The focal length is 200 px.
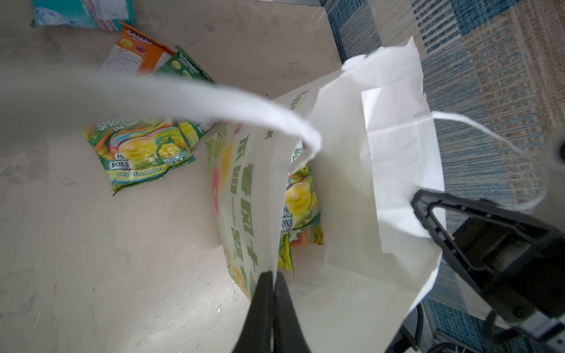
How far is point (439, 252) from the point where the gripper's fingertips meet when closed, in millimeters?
182

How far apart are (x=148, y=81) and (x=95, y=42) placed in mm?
115

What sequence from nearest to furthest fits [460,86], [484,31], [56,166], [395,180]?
1. [395,180]
2. [56,166]
3. [484,31]
4. [460,86]

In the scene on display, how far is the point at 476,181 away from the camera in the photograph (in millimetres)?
441

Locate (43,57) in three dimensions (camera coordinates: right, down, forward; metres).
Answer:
(-0.366, -0.171, 0.313)

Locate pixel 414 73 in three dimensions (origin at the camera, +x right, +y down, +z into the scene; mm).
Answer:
(121, -78, 168)

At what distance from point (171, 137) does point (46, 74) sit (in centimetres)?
20.9

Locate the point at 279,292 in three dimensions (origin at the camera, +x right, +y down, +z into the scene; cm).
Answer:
(0.2, 4.5, 7.8)

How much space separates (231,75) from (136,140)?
9.39 inches

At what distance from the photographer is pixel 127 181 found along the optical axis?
0.324m

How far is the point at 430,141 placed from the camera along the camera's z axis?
0.576ft

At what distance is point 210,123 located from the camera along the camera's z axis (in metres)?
0.390

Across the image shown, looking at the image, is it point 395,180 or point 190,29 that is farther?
point 190,29

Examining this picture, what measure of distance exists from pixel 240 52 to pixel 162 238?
16.04 inches

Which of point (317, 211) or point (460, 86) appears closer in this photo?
point (317, 211)

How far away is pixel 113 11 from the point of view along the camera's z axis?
1.098ft

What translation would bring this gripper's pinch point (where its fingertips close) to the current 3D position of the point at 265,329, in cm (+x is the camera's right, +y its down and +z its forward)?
(-0.3, -0.3, -3.1)

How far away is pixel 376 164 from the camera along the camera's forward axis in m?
0.200

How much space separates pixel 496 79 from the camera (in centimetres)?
37.9

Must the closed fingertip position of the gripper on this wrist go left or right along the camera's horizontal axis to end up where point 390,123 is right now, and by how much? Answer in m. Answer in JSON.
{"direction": "right", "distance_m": 0.110}

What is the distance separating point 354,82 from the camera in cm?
18.5

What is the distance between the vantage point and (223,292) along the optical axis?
0.371 meters

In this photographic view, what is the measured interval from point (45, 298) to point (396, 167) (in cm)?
48.3

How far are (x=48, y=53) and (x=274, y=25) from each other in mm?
453

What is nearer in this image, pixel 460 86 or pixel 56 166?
pixel 56 166

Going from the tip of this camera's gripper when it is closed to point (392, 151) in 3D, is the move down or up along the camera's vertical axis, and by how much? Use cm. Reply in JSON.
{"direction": "up", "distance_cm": 6.9}

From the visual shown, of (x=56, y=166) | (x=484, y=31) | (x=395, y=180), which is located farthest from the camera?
(x=484, y=31)
